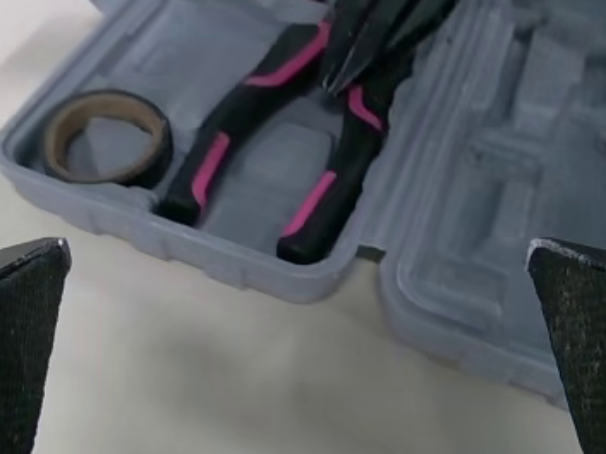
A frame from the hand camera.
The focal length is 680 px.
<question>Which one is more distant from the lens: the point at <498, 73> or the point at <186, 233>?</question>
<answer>point at <498, 73></answer>
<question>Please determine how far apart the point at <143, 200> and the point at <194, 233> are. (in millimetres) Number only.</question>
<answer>25</answer>
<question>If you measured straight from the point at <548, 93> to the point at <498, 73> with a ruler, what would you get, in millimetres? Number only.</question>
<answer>19</answer>
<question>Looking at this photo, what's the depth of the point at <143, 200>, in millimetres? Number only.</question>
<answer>211</answer>
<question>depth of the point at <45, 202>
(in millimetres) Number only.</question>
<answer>211</answer>
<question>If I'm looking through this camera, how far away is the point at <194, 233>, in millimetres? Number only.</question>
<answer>199</answer>
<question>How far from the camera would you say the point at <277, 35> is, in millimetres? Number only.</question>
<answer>267</answer>
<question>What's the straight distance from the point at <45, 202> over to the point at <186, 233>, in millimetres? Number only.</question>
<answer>51</answer>
